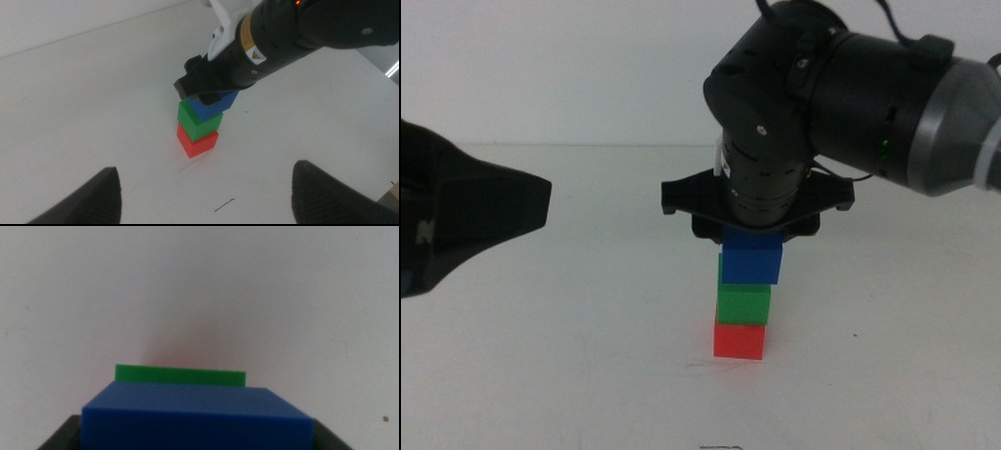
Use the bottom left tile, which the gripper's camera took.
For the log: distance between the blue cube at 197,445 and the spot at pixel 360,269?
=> 8.6 in
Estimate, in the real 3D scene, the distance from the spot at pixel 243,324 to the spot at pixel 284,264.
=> 1.8 in
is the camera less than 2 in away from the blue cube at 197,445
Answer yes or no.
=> No
